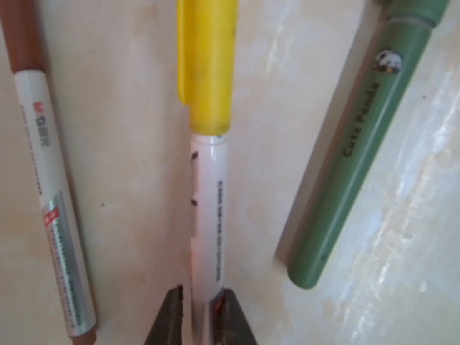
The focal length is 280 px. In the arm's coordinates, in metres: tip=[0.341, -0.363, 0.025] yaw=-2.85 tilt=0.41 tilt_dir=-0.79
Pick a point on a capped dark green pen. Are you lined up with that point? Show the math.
Capped dark green pen: at (365, 139)
Going straight down, the gripper lands at: (198, 303)
Offset right in the picture ≈ 0.049 m
Offset up in the picture ≈ 0.052 m
Picture right, in the arm's axes = (cos(yaw), sin(yaw)) = (cos(-2.85), sin(-2.85)) = (-0.958, -0.287)
Picture up, in the arm's axes = (-sin(yaw), cos(yaw)) = (0.287, -0.958)
Move = offset right × picture right + offset up × picture up = 0.049 × (-0.958, -0.287) + 0.052 × (0.287, -0.958) = (-0.032, -0.064) m
Goal = tip + move = (0.341, -0.363) + (-0.032, -0.064) = (0.309, -0.427) m
Distance to move = √((-0.032)² + (-0.064)²) = 0.072 m
Lined up (within 0.02 m)? 0.072 ≥ 0.02, so no
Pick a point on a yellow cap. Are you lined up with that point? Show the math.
Yellow cap: at (209, 26)
Going straight down, the gripper lands at: (198, 303)
Offset right in the picture ≈ 0.006 m
Offset up in the picture ≈ 0.079 m
Picture right, in the arm's axes = (cos(yaw), sin(yaw)) = (cos(-2.85), sin(-2.85)) = (-0.958, -0.287)
Picture up, in the arm's axes = (-sin(yaw), cos(yaw)) = (0.287, -0.958)
Move = offset right × picture right + offset up × picture up = 0.006 × (-0.958, -0.287) + 0.079 × (0.287, -0.958) = (0.017, -0.077) m
Goal = tip + move = (0.341, -0.363) + (0.017, -0.077) = (0.358, -0.440) m
Distance to move = √(0.017² + (-0.077)²) = 0.079 m
Lined up (within 0.02 m)? 0.079 ≥ 0.02, so no
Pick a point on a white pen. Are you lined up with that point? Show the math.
White pen: at (209, 200)
Going straight down, the gripper lands at: (198, 303)
Offset right in the picture ≈ 0.005 m
Offset up in the picture ≈ 0.037 m
Picture right, in the arm's axes = (cos(yaw), sin(yaw)) = (cos(-2.85), sin(-2.85)) = (-0.958, -0.287)
Picture up, in the arm's axes = (-sin(yaw), cos(yaw)) = (0.287, -0.958)
Move = offset right × picture right + offset up × picture up = 0.005 × (-0.958, -0.287) + 0.037 × (0.287, -0.958) = (0.006, -0.037) m
Goal = tip + move = (0.341, -0.363) + (0.006, -0.037) = (0.347, -0.400) m
Distance to move = √(0.006² + (-0.037)²) = 0.037 m
Lined up (within 0.02 m)? 0.037 ≥ 0.02, so no
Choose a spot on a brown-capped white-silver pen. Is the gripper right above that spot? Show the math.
Brown-capped white-silver pen: at (48, 157)
Going straight down, the gripper lands at: (198, 303)
Offset right in the picture ≈ -0.056 m
Offset up in the picture ≈ 0.045 m
Picture right, in the arm's axes = (cos(yaw), sin(yaw)) = (cos(-2.85), sin(-2.85)) = (-0.958, -0.287)
Picture up, in the arm's axes = (-sin(yaw), cos(yaw)) = (0.287, -0.958)
Move = offset right × picture right + offset up × picture up = -0.056 × (-0.958, -0.287) + 0.045 × (0.287, -0.958) = (0.067, -0.027) m
Goal = tip + move = (0.341, -0.363) + (0.067, -0.027) = (0.408, -0.390) m
Distance to move = √(0.067² + (-0.027)²) = 0.072 m
Lined up (within 0.02 m)? 0.072 ≥ 0.02, so no
